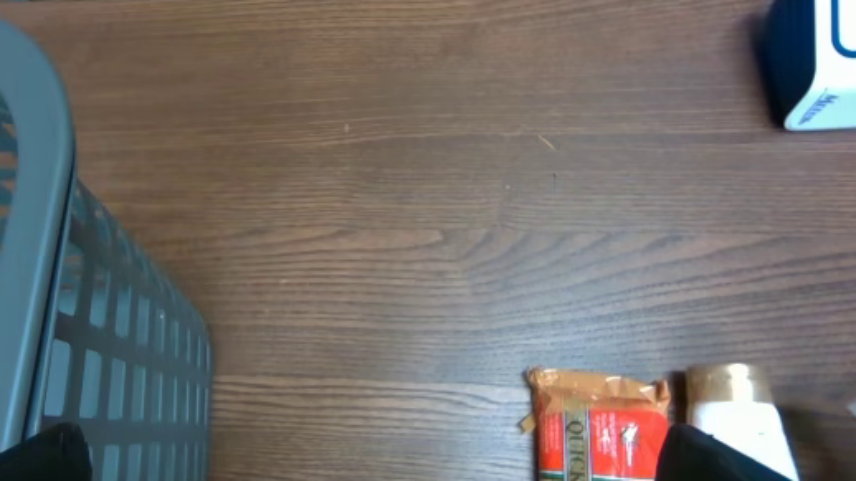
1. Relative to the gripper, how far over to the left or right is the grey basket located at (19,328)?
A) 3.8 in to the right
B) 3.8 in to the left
B)
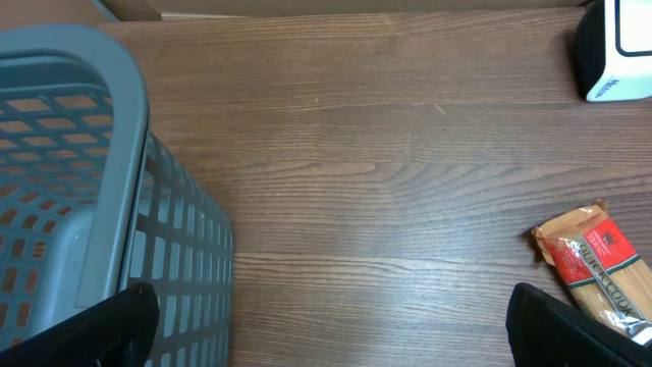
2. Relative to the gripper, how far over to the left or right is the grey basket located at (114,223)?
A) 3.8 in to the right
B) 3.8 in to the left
B)
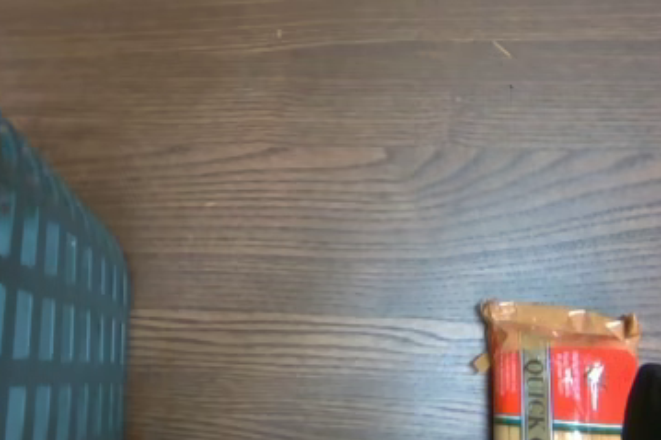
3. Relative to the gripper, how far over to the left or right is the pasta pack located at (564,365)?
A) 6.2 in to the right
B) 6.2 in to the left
A)
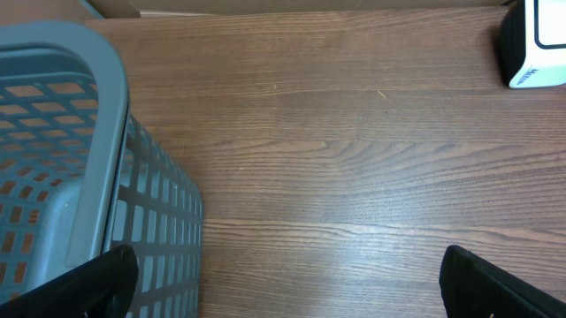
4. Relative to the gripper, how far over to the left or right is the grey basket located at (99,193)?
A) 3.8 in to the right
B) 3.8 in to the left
B)
